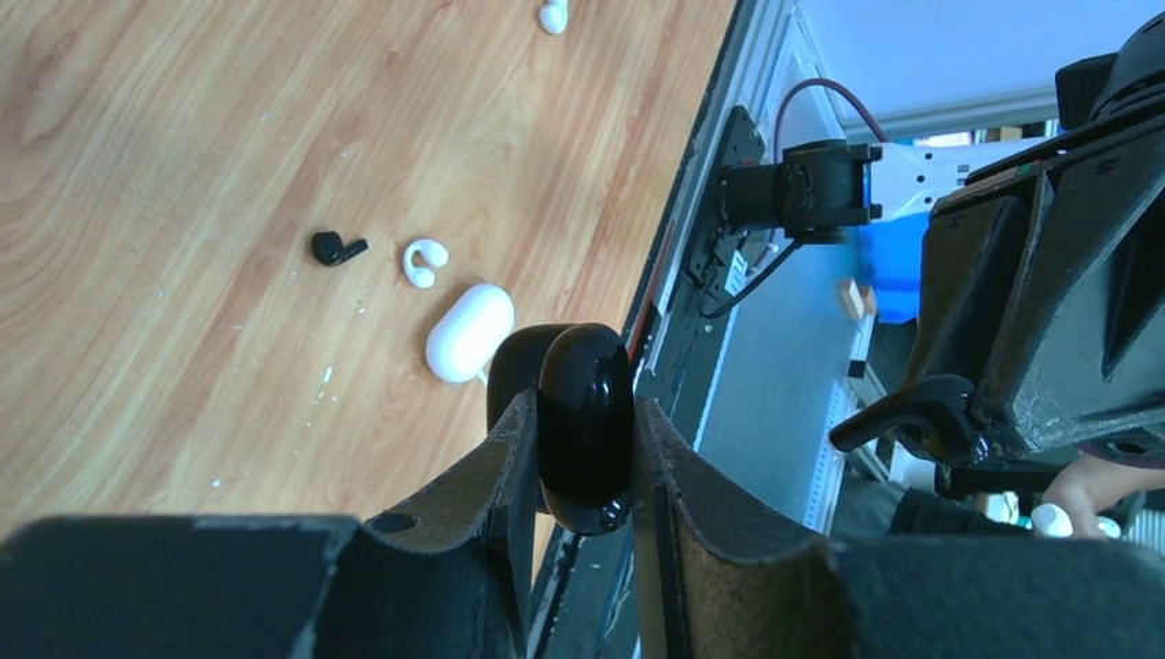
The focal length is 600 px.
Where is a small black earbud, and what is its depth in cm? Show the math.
Location: (329, 250)
Edges: (312, 249), (366, 249)
Size in pixels = 366 - 312 = 54 px
Physical size ≈ 2.8 cm
Depth = focal length * physical size / size in pixels = 600 * 2.8 / 54 = 31.1 cm
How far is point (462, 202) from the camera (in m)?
0.367
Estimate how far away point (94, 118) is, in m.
0.233
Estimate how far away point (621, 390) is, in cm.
14.0
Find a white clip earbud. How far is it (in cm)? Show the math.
Location: (434, 254)
Edges: (410, 281), (435, 240)
Size in pixels = sqrt((435 - 410)^2 + (281 - 240)^2) = 48 px
Physical size ≈ 2.7 cm
Depth = focal length * physical size / size in pixels = 600 * 2.7 / 48 = 33.8 cm
